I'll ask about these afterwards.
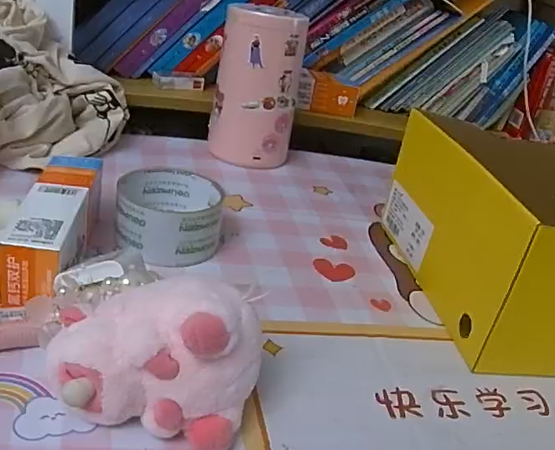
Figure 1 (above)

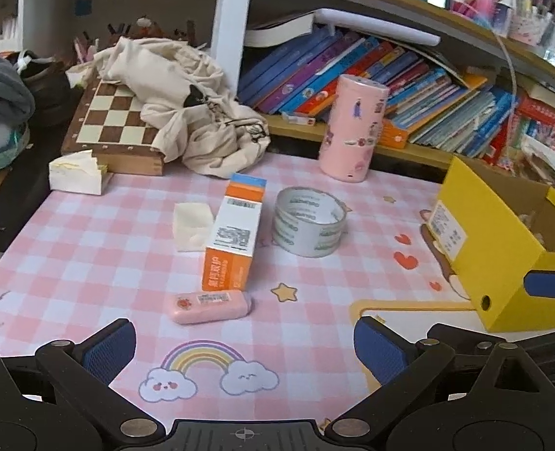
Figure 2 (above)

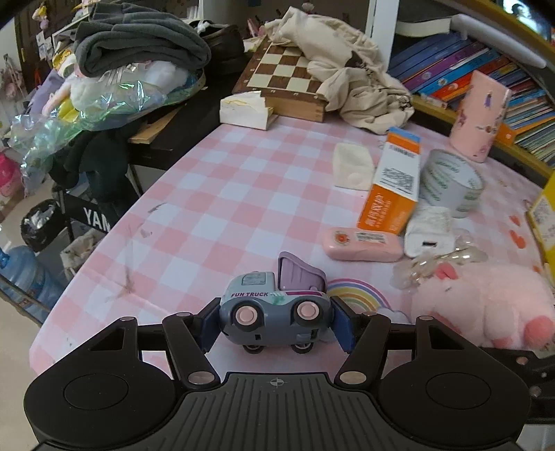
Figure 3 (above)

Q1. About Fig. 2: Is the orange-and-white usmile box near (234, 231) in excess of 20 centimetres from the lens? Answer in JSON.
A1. {"value": true}

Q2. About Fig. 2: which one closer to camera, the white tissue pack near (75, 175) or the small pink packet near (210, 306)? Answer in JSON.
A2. {"value": "small pink packet"}

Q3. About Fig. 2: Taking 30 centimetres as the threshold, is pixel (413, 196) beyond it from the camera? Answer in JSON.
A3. {"value": true}

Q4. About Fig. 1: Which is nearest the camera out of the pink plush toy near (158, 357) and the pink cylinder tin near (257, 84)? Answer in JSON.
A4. {"value": "pink plush toy"}

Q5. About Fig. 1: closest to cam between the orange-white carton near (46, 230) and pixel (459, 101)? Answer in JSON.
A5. {"value": "orange-white carton near (46, 230)"}

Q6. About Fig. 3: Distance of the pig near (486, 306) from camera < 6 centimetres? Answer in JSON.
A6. {"value": false}

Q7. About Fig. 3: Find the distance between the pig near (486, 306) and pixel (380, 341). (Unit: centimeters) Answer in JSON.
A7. {"value_cm": 9.1}

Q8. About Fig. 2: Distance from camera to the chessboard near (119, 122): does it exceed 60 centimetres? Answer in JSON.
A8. {"value": false}

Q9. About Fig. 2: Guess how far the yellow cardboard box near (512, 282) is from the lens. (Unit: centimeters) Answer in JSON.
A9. {"value_cm": 32.5}

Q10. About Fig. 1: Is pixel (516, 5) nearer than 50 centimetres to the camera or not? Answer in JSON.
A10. {"value": false}

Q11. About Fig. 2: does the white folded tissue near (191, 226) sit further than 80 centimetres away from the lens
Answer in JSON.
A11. {"value": false}

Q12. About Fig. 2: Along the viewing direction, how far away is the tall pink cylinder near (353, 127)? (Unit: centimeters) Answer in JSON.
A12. {"value_cm": 53.7}

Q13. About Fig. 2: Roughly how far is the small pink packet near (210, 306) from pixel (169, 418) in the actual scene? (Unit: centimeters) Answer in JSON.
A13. {"value_cm": 10.1}

